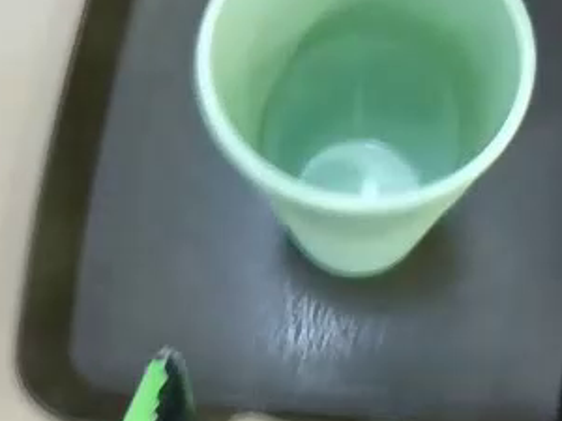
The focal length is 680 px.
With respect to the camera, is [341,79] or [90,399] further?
[90,399]

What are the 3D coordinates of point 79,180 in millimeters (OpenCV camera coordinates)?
(-102, -14, 335)

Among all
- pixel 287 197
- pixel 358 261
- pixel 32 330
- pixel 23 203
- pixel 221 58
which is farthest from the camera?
pixel 23 203

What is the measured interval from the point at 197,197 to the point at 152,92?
0.211 ft

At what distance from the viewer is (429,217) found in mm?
187

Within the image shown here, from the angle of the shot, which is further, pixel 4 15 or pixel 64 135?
pixel 4 15

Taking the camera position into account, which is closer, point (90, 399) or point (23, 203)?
point (90, 399)

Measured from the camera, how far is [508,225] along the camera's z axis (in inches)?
12.26

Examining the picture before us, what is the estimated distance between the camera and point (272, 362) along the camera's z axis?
30.9 cm

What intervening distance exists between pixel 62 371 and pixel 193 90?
6.16 inches

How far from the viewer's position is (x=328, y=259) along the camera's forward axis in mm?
290

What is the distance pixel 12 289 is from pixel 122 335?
0.068 metres

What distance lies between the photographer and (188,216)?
1.089 ft

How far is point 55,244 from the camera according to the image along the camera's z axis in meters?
0.319

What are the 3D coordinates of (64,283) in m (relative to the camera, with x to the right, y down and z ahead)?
(-0.107, 0.036, 0.323)

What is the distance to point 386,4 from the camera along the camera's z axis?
0.708ft

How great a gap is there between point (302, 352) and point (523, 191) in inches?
5.17

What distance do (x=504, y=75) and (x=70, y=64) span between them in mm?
233

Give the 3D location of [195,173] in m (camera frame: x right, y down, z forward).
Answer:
(-0.043, -0.018, 0.337)

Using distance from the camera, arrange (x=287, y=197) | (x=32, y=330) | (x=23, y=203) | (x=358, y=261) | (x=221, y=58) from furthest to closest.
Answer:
1. (x=23, y=203)
2. (x=32, y=330)
3. (x=358, y=261)
4. (x=221, y=58)
5. (x=287, y=197)

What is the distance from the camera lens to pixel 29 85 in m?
0.366

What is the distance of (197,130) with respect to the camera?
1.127ft

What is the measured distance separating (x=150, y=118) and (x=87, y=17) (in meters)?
0.065
